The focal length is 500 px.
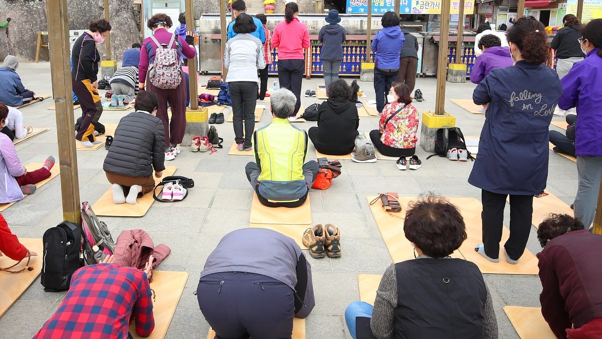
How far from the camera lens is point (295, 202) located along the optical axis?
4.97m

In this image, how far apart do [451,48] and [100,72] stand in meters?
9.80

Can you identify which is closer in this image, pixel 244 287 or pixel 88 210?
pixel 244 287

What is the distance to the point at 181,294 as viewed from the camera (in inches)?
139

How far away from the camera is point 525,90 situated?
144 inches

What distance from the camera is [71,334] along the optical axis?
2.19m

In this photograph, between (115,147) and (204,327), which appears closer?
(204,327)

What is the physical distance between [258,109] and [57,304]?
21.6ft

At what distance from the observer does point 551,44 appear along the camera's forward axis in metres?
8.77

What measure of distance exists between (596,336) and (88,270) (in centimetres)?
250

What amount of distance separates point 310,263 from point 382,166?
2811 millimetres

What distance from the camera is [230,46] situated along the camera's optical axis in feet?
21.3

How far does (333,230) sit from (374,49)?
16.5 feet

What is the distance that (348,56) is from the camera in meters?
13.8

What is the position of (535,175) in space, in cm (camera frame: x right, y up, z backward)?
(165, -4, -375)

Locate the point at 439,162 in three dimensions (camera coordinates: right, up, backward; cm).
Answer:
(180, 11, -683)

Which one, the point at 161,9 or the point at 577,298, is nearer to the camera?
the point at 577,298

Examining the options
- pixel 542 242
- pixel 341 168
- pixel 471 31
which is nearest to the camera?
pixel 542 242

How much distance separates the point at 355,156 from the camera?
6741mm

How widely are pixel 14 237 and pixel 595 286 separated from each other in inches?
134

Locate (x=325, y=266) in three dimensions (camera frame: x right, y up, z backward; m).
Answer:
(0.18, -0.75, -4.02)

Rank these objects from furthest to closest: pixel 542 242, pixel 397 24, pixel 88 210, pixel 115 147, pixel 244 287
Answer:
pixel 397 24 → pixel 115 147 → pixel 88 210 → pixel 542 242 → pixel 244 287

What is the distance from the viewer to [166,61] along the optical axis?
613 cm
